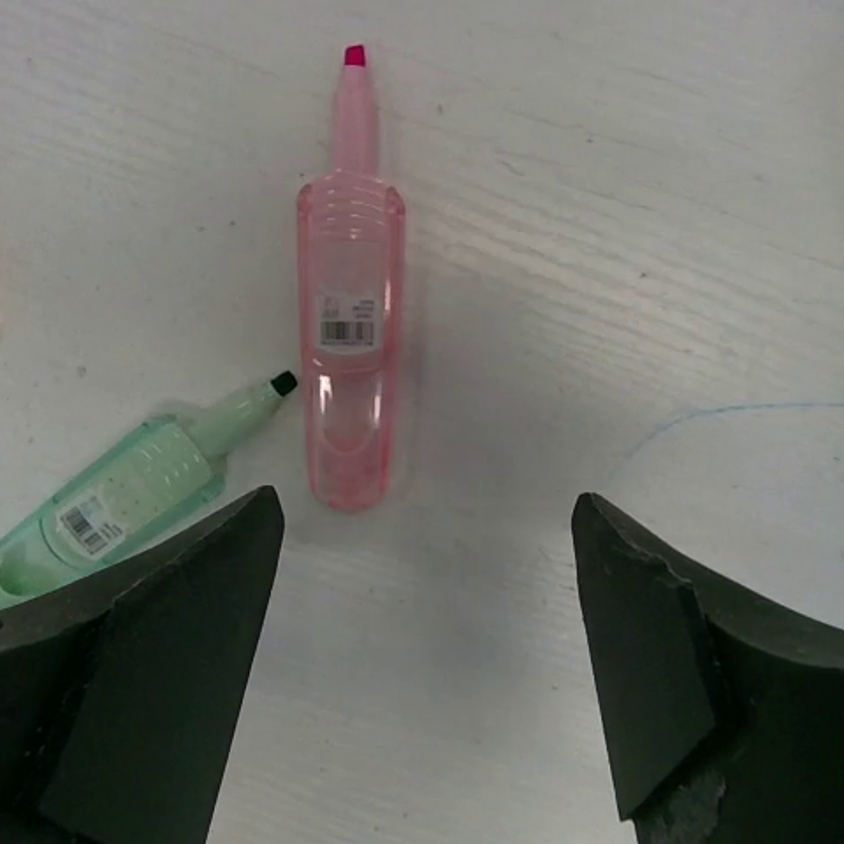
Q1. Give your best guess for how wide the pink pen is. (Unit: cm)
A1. ~2.6 cm.

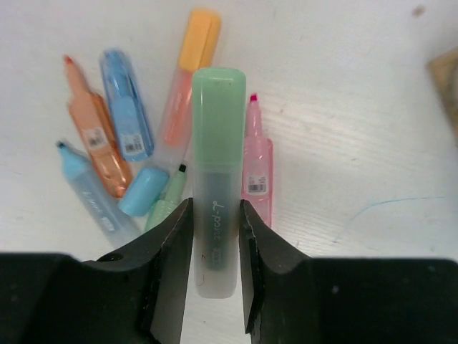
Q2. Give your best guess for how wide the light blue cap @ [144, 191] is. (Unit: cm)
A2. ~2.2 cm.

